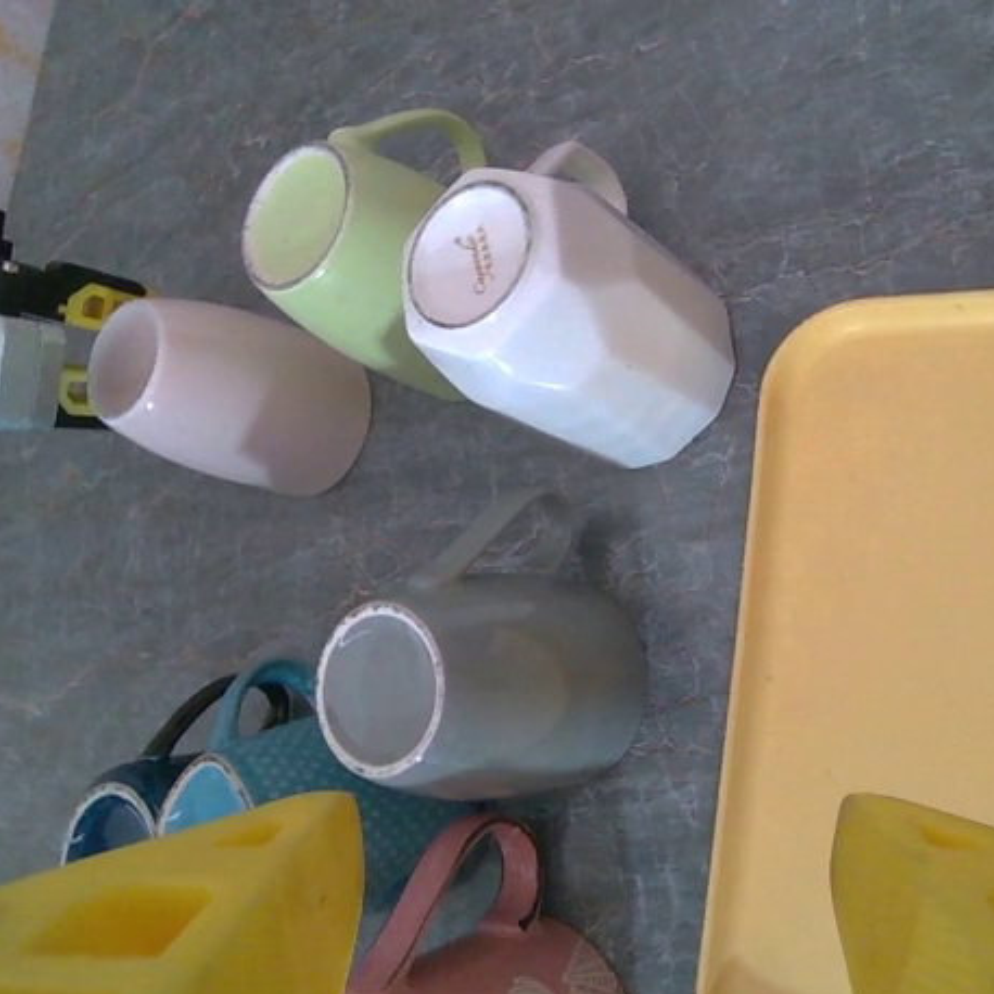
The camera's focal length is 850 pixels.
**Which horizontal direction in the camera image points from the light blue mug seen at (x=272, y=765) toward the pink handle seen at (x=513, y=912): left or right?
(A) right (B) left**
(A)

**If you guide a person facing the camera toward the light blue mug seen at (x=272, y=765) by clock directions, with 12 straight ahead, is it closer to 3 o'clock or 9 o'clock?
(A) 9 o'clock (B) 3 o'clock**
(B)

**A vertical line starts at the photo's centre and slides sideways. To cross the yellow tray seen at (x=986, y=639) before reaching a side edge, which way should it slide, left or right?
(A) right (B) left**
(A)

